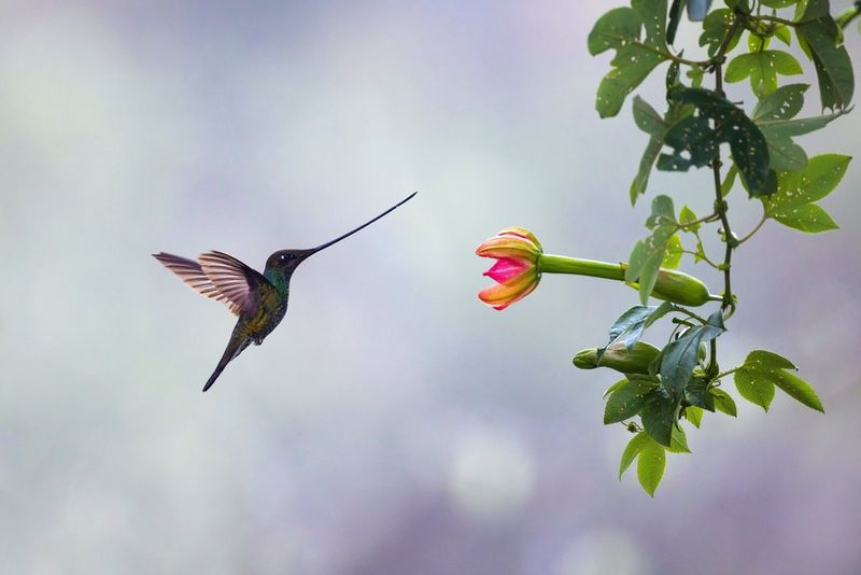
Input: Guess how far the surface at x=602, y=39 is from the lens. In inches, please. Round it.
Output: 28 inches
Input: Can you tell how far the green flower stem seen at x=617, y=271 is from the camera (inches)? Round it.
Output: 33 inches
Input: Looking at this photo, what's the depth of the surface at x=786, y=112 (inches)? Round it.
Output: 28 inches
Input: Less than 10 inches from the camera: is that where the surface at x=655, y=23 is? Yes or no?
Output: No
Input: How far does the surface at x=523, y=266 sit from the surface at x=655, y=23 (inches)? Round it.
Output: 9 inches
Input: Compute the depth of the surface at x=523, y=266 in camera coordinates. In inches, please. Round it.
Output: 35 inches
